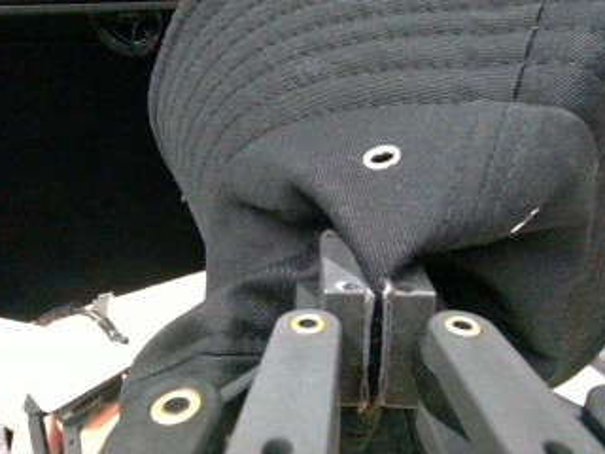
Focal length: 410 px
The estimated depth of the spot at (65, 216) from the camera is 112 centimeters.
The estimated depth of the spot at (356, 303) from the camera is 8 centimeters.
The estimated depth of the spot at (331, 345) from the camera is 7 centimeters.
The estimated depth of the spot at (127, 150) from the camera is 111 centimeters.
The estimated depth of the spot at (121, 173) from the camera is 113 centimeters.
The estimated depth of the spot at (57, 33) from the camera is 91 centimeters.
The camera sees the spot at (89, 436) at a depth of 32 centimeters.
